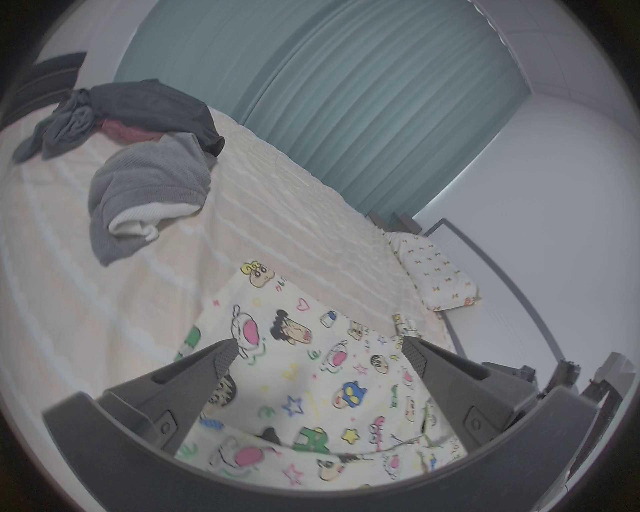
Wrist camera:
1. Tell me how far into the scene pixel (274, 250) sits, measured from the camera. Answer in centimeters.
About 31.9 centimeters
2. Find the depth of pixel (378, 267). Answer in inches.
About 25.9 inches
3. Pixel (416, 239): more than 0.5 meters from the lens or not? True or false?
True
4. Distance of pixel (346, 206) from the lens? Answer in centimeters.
About 106.8 centimeters
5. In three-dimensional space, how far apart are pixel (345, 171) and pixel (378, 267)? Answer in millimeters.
About 996 millimeters
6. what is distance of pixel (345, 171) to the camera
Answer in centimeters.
About 132.5 centimeters
